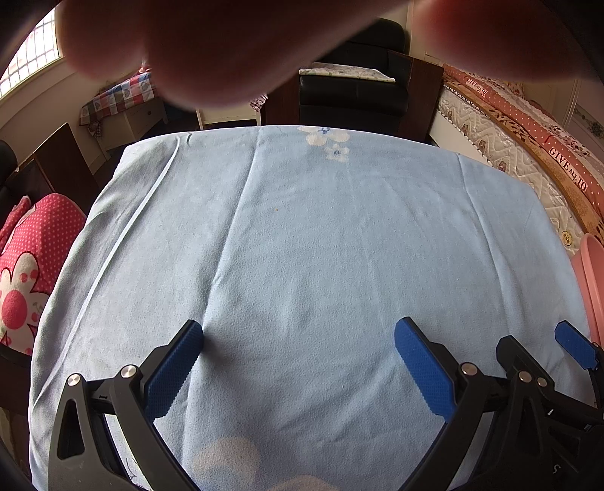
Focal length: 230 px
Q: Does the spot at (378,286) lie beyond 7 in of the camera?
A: nope
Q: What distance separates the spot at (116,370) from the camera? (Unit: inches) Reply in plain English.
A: The z-distance from the camera to the spot at (116,370) is 3.7 in.
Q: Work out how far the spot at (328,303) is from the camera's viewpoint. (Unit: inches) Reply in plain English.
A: The depth of the spot at (328,303) is 5.0 in.
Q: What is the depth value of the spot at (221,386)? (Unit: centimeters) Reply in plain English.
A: The camera is separated from the spot at (221,386) by 9.9 cm.
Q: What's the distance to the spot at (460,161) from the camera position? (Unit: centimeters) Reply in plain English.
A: The spot at (460,161) appears at a camera distance of 19.6 cm.
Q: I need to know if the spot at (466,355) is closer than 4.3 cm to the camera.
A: nope
